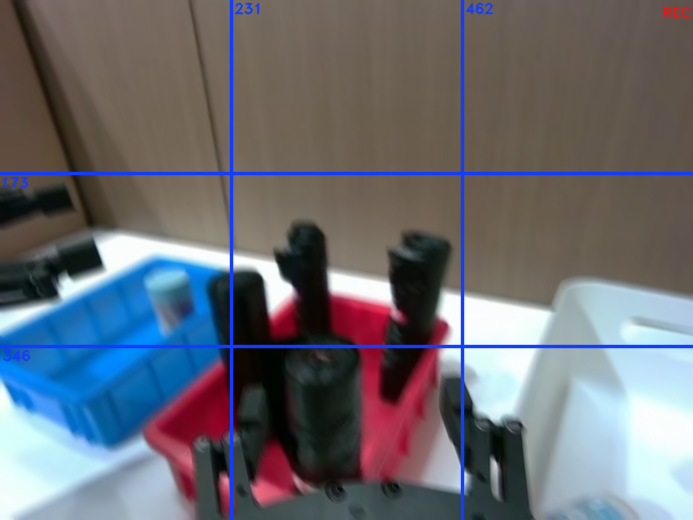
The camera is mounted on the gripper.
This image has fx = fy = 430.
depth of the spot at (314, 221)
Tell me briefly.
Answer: 0.682 meters or so.
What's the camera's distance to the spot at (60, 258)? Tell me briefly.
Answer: 0.242 meters.
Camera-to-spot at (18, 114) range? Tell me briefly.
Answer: The spot at (18, 114) sits about 0.761 meters away.
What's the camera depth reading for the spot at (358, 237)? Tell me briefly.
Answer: Roughly 0.660 meters.
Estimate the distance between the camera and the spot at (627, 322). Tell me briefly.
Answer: It's 0.394 meters away.
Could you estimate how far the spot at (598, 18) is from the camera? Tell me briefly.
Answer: 0.426 meters or so.
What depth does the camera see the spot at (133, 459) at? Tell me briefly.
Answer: Roughly 0.382 meters from the viewpoint.
